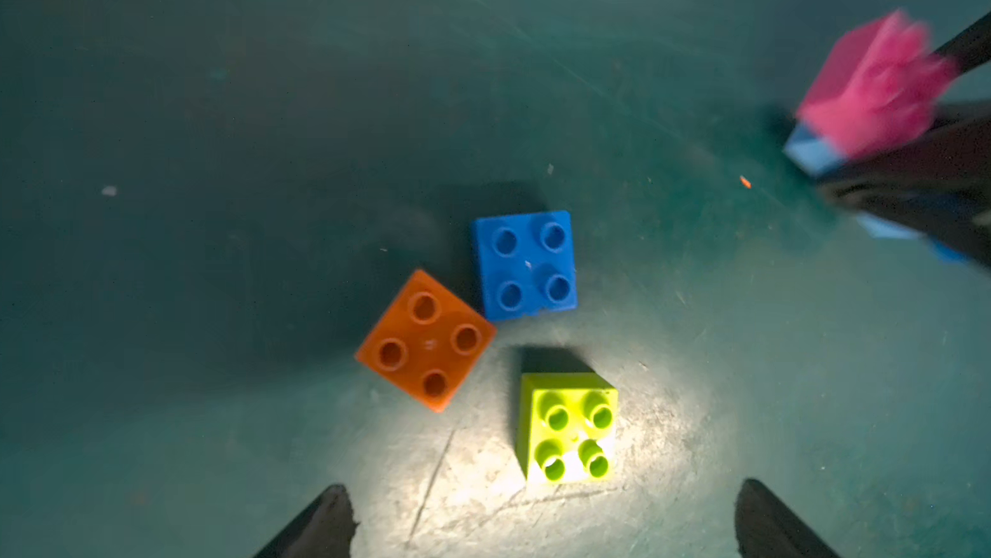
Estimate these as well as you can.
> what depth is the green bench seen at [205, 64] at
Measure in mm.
The green bench is at a depth of 128 mm.
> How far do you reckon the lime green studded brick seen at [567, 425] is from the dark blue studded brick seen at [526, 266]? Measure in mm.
distance from the lime green studded brick seen at [567, 425] to the dark blue studded brick seen at [526, 266] is roughly 51 mm
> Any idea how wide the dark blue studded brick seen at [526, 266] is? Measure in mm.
The dark blue studded brick seen at [526, 266] measures 31 mm across.
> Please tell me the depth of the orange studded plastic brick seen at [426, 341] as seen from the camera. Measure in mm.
The camera is separated from the orange studded plastic brick seen at [426, 341] by 130 mm.
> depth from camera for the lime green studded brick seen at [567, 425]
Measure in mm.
The z-distance from the camera to the lime green studded brick seen at [567, 425] is 141 mm.
